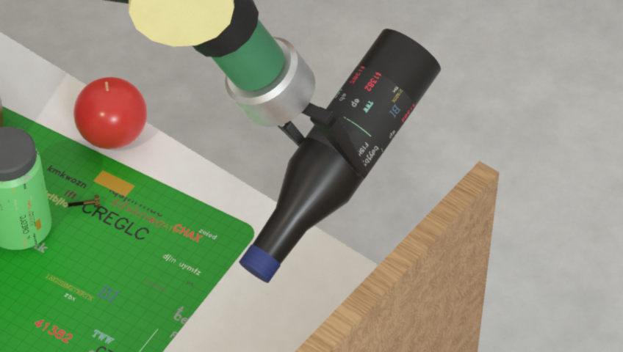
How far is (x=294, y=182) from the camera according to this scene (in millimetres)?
1442

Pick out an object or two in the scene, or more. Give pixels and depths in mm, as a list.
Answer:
- bottle (369, 131): 1447 mm

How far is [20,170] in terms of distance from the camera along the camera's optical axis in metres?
1.57

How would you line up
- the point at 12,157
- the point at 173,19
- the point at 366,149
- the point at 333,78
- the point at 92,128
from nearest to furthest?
the point at 173,19
the point at 366,149
the point at 12,157
the point at 92,128
the point at 333,78

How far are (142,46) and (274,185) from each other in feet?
1.12

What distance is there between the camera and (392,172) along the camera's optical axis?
251.5 centimetres

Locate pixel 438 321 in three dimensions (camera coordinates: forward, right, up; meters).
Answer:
(1.509, 0.109, -0.124)

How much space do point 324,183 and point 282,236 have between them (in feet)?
0.18

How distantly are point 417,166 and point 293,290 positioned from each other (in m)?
0.93

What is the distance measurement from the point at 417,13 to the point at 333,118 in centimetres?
138.2

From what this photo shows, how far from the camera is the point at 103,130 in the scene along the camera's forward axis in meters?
1.69

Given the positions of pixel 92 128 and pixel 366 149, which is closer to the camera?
pixel 366 149

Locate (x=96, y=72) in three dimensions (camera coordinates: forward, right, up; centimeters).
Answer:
(264.3, -32.1, 15.4)

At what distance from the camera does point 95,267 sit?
1637 mm

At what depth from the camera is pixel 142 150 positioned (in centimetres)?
173.0

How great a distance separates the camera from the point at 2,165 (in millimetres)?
1566

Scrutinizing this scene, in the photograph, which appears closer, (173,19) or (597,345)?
(173,19)

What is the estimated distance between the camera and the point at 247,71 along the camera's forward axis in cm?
132.6
